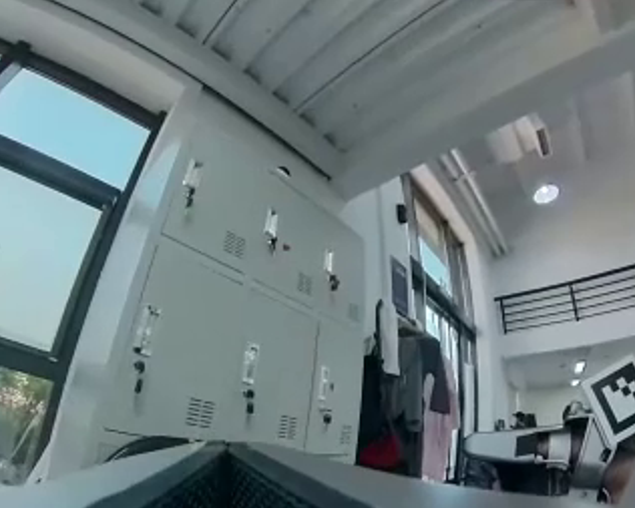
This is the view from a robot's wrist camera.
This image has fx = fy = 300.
For this image, determine the depth of the lockers at [234, 330]. Say it as you would aloud. Answer: seventy-one centimetres
Distance of the surface at [75, 199] from camera < 200 centimetres? Answer: yes
Can you tell how far the surface at [324, 63] is from the camera? Say it as you would aloud. Answer: one hundred seventy-four centimetres
Which of the surface at [171, 67] and the surface at [226, 223] is at the front, depth-wise? Answer: the surface at [226, 223]
Determine whether the surface at [115, 155] is positioned at a distance of less than 60 centimetres from the camera. Answer: no
How much distance separates the camera from the surface at [390, 346]? Say it as you would aloud. Answer: one hundred seventy-eight centimetres
